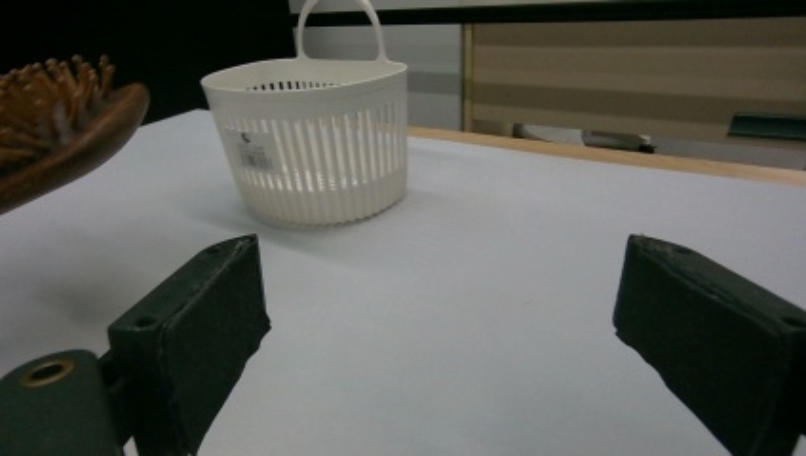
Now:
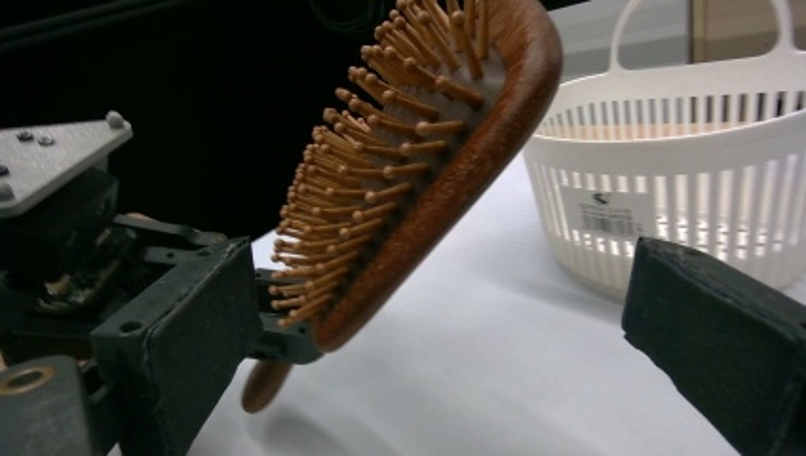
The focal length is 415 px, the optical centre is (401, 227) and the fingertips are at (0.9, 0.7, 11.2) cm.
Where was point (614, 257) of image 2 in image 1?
[264, 189]
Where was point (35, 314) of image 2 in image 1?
out of view
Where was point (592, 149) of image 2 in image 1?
[234, 95]
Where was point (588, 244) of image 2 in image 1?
[248, 178]
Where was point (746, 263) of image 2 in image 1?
[333, 195]
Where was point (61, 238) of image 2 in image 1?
out of view
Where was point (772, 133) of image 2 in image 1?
[343, 95]
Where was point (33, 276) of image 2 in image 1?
out of view
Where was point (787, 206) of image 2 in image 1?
[359, 157]
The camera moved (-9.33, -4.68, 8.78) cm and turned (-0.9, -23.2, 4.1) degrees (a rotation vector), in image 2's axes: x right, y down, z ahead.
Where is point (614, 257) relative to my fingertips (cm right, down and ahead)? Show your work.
Match in image 1: (264, 189)
Lens distortion: small
Without the rotation = (264, 189) rotated by (0.9, 23.2, -4.1) degrees = (434, 188)
Disparity in x = 434 − 614 = -180 px
Pixels from centre = 434 − 401 = 33 px
Depth = (focal length × move right − pixels from centre × move ahead) ÷ disparity = (415 × (-9.33) − 33 × 8.78) ÷ (-180) = (-3871.95 − 289.74) ÷ (-180) = -4161.69 ÷ (-180) = 23.1 cm
Right of the camera = (x − centre x) × depth ÷ focal length = (614 − 401) × 23.1 ÷ 415 = 11.9 cm
Down from the camera = (y − centre y) × depth ÷ focal length = (257 − 227) × 23.1 ÷ 415 = 1.7 cm
From the fingertips = (right, down, depth) − fingertips = (11.9, 1.7, 23.1) − (0.9, 0.7, 11.2) = (11.0, 1.0, 11.9) cm
If I closed now, would that point be between the fingertips? no
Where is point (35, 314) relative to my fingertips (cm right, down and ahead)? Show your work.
Match in image 1: out of view, so can't triangulate
Depth ≈ 15.5 cm
Right of the camera ≈ -13.9 cm
Down from the camera ≈ 3.3 cm
From the fingertips = (right, down, depth) − fingertips = (-13.9, 3.3, 15.5) − (0.9, 0.7, 11.2) = (-14.8, 2.6, 4.3) cm
If I closed now, would that point be between the fingertips? no
